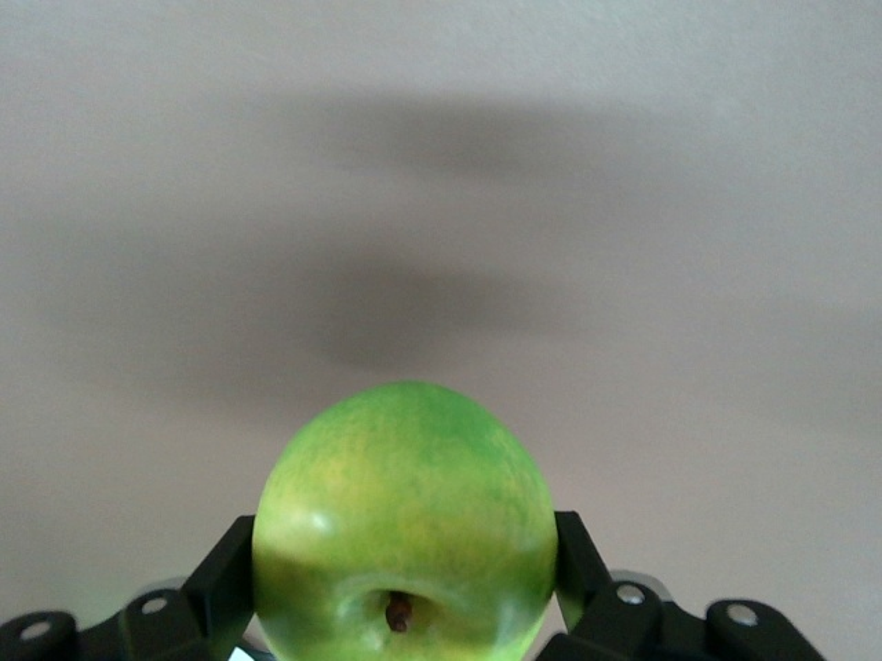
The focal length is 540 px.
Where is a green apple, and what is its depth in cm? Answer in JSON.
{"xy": [405, 543], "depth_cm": 11.3}
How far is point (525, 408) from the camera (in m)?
0.38
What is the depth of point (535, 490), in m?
0.13
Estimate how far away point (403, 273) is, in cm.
34.6
